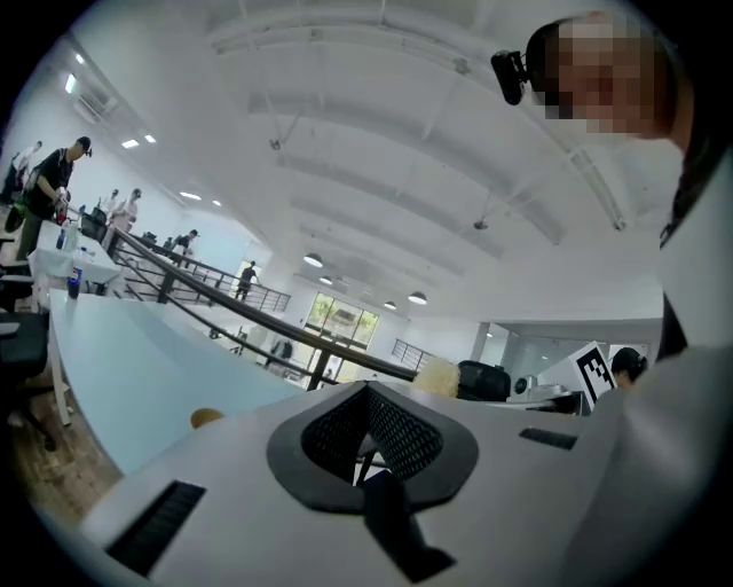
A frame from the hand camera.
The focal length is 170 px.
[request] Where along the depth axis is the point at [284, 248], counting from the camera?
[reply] ~5.78 metres
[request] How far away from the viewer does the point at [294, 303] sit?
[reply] ~6.90 metres
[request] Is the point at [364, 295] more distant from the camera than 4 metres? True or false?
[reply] true
